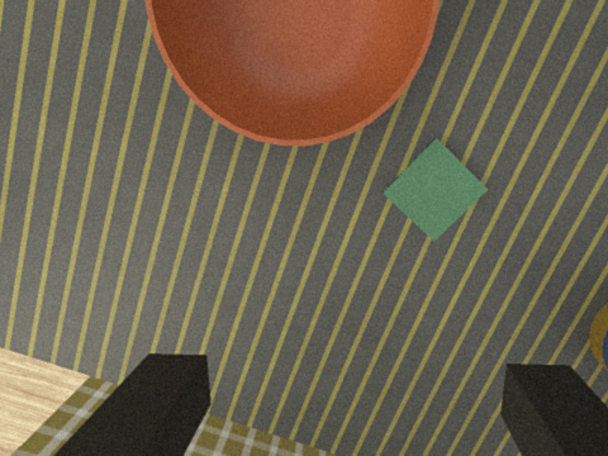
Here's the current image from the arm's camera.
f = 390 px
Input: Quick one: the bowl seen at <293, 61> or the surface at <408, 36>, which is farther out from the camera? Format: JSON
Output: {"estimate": "bowl seen at <293, 61>"}
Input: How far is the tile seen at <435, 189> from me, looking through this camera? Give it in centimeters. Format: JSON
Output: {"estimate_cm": 24.9}
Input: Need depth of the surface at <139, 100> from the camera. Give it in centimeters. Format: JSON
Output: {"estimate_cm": 25.9}
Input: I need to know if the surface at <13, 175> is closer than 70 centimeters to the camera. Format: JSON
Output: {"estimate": true}
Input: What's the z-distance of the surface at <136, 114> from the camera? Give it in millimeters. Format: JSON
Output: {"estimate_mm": 261}
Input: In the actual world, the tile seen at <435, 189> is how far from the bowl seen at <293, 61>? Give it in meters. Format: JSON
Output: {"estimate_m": 0.120}
